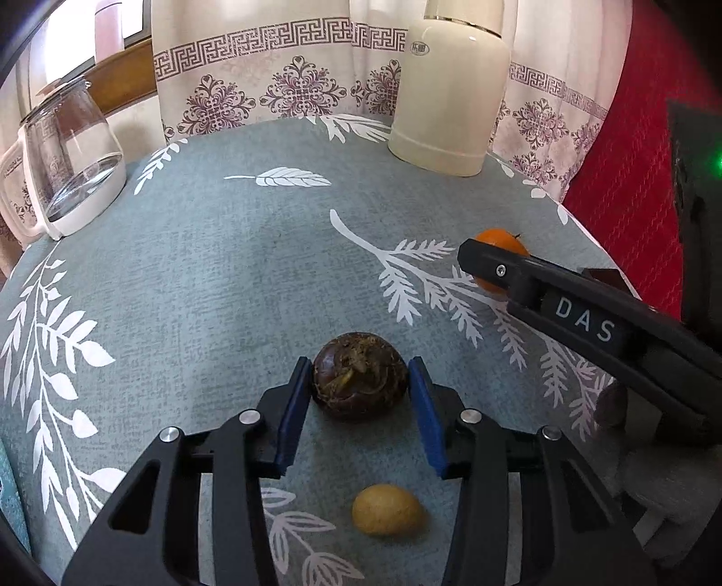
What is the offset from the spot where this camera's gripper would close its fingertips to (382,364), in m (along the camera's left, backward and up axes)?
(-0.010, 0.019, 0.006)

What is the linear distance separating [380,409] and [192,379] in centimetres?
9.8

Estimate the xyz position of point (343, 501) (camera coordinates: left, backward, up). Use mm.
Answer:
(6, -96, -89)

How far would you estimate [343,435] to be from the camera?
115mm

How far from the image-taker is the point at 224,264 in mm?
172

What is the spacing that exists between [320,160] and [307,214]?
0.10 metres

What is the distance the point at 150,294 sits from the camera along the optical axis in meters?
0.15

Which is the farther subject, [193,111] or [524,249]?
[193,111]

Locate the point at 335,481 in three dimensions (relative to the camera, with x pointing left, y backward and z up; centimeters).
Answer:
(1.0, -10.1, -8.1)

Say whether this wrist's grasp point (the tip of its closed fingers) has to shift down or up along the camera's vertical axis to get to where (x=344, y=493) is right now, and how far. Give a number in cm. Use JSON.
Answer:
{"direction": "down", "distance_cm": 5.1}

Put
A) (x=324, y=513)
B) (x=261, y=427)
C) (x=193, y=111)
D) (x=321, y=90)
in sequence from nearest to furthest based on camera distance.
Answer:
1. (x=261, y=427)
2. (x=324, y=513)
3. (x=193, y=111)
4. (x=321, y=90)

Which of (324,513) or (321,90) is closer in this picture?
(324,513)

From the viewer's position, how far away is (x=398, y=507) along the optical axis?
0.08m

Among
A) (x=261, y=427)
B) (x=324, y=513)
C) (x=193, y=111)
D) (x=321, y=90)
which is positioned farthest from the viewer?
(x=321, y=90)

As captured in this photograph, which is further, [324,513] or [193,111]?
[193,111]

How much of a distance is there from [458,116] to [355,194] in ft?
0.49

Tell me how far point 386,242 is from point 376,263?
0.02 meters

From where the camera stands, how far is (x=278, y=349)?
14.0cm

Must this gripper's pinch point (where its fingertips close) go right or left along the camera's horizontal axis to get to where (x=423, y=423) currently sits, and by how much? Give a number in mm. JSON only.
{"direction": "right", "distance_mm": 23}

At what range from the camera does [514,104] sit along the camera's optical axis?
1.614 feet

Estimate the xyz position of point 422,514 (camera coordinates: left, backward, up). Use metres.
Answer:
(-0.026, -0.083, -0.087)

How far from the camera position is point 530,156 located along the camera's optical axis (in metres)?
0.57

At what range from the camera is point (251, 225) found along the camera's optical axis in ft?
0.65

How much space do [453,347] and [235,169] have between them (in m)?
0.27

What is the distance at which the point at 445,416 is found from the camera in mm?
76

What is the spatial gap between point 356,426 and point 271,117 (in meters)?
0.49

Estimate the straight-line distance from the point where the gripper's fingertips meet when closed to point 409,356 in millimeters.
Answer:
29
